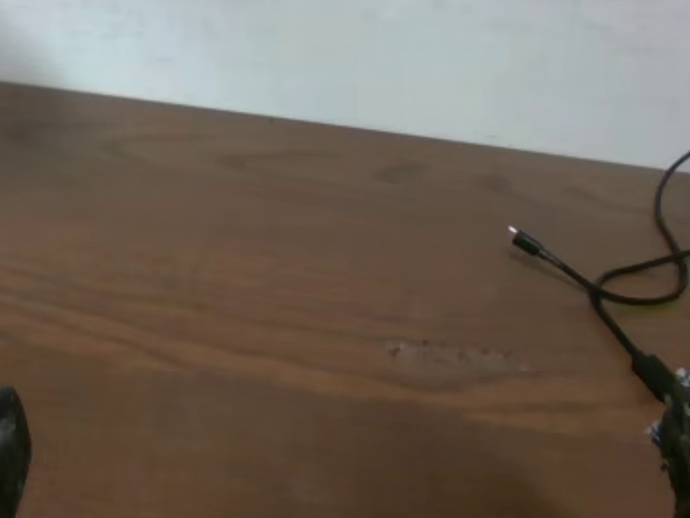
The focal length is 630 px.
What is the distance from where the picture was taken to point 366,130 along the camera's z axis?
60.8 cm

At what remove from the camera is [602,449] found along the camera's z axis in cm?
31.6

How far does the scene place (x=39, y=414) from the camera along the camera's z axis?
0.299m

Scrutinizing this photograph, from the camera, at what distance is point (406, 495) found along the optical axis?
284mm

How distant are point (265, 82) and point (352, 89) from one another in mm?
85

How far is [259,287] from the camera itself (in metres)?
0.393

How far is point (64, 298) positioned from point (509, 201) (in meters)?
0.341

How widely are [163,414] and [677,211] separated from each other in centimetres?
44.6

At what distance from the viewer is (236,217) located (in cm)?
45.7

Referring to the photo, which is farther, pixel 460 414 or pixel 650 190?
pixel 650 190

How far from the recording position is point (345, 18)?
1.823 feet

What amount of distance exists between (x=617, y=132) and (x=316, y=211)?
31.4 centimetres

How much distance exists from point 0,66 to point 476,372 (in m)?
0.559

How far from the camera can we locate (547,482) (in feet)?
0.977

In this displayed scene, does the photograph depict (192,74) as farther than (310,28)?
Yes

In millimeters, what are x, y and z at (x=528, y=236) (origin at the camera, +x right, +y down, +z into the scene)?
(137, -17, 471)

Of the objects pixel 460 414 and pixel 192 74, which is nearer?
pixel 460 414

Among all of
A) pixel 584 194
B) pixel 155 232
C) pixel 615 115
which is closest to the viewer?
pixel 155 232

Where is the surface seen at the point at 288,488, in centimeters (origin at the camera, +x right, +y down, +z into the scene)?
(-2.5, 10.0, 28.1)

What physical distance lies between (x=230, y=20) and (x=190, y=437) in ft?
1.338

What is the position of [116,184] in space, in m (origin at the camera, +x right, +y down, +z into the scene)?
(-0.177, -0.058, 0.479)

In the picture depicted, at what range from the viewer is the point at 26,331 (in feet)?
1.123

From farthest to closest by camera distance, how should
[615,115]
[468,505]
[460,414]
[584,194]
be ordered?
[615,115] → [584,194] → [460,414] → [468,505]
